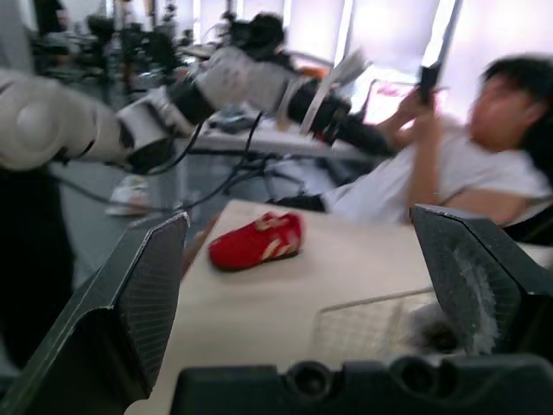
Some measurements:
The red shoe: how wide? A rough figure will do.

approximately 67 millimetres

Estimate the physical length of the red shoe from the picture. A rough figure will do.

approximately 157 millimetres

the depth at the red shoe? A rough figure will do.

approximately 522 millimetres

